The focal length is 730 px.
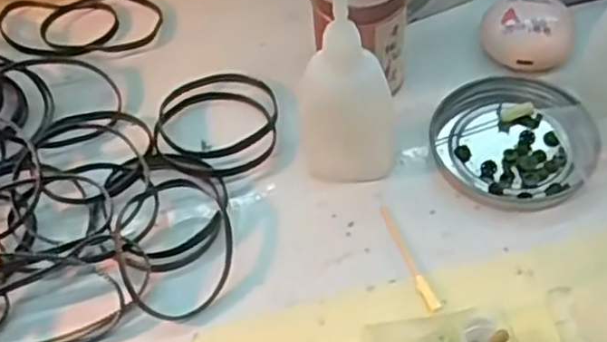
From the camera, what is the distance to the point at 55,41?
432 millimetres

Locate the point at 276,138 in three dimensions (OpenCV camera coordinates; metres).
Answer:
(-0.013, -0.016, 0.368)

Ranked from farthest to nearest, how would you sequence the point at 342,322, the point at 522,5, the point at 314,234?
1. the point at 522,5
2. the point at 314,234
3. the point at 342,322

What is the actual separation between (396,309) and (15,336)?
0.161 meters

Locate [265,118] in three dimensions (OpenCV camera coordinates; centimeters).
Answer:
(-1.9, -2.6, 37.6)

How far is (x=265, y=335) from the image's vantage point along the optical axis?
0.300 meters

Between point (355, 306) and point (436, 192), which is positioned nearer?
point (355, 306)

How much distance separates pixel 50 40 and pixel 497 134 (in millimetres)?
257

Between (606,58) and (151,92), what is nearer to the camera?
(606,58)

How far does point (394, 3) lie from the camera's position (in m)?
0.345

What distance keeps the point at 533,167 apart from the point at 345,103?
0.100 metres

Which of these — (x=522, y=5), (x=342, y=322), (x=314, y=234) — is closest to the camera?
(x=342, y=322)

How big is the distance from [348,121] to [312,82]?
0.078 feet

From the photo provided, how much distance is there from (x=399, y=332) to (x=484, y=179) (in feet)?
0.375

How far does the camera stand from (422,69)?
0.394 meters

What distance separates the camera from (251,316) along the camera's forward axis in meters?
0.306

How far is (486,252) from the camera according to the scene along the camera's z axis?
317 mm

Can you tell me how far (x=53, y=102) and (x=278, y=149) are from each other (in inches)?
4.89

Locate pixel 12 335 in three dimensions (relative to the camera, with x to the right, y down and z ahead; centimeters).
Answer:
(-12.3, 7.0, 31.0)

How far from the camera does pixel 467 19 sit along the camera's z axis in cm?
42.4

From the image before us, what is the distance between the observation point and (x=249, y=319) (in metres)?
0.305

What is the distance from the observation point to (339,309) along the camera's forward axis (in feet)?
0.998

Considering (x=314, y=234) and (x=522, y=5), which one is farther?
(x=522, y=5)
